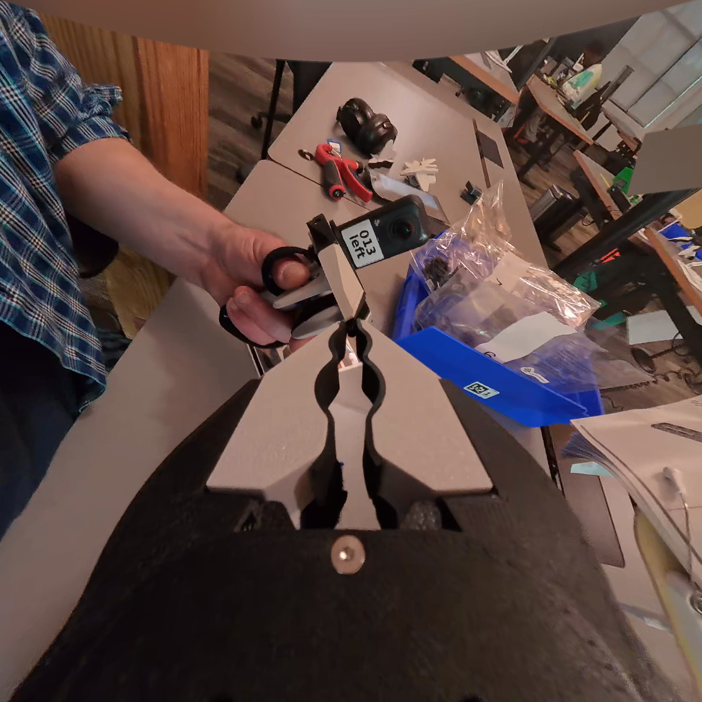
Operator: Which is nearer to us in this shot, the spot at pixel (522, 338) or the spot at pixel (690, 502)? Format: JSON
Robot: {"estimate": "spot at pixel (690, 502)"}
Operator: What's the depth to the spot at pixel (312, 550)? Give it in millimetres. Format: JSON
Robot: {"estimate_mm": 50}
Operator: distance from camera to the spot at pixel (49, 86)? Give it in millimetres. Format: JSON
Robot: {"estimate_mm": 237}
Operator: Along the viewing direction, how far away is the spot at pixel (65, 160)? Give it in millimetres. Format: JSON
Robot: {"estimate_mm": 270}
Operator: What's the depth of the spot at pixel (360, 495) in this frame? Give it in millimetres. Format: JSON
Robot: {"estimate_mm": 320}
